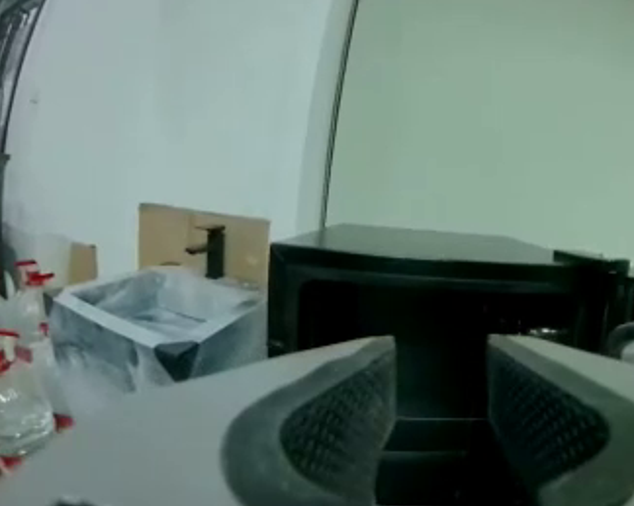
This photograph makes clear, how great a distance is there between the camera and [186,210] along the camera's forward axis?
114.3 cm

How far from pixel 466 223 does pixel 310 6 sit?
3.352 ft

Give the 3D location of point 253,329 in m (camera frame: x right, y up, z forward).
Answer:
(-0.169, -0.198, 0.822)

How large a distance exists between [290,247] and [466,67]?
109.1cm

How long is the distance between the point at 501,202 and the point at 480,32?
0.737 metres

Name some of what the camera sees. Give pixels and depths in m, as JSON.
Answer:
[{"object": "fridge", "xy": [439, 284], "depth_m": 0.287}]

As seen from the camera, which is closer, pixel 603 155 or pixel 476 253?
pixel 476 253

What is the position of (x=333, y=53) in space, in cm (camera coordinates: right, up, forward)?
(1.3, 74.9, 99.4)

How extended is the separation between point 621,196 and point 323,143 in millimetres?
1262

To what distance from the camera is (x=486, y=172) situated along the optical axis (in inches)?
37.39

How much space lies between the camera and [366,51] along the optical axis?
3.405 feet

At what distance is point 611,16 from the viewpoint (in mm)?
589

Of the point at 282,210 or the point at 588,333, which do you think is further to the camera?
the point at 282,210

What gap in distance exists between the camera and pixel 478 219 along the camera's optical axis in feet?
3.250

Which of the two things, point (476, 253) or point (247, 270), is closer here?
point (476, 253)

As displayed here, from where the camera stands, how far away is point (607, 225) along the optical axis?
79.9 centimetres

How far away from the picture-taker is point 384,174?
1089 mm

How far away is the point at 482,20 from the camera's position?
83.9 cm
